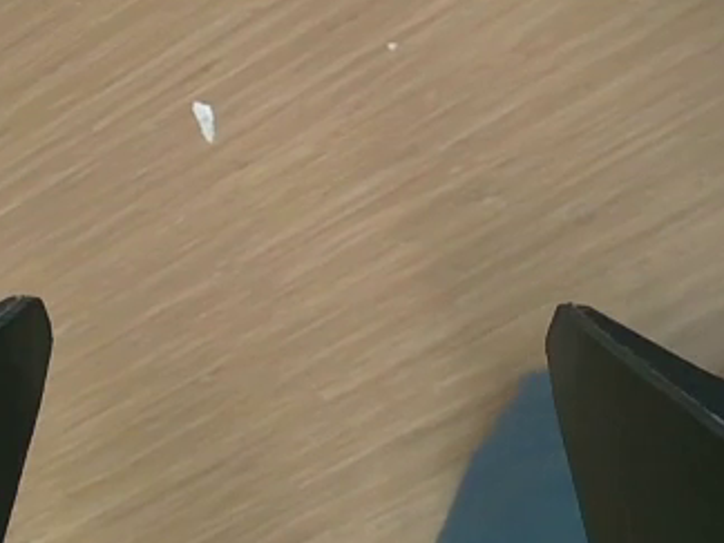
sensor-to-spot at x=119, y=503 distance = 18.5 inches
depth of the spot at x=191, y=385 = 18.7 inches
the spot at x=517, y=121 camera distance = 18.3 inches
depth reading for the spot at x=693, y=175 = 17.2 inches
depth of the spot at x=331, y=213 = 18.8 inches
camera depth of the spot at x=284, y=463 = 17.9 inches
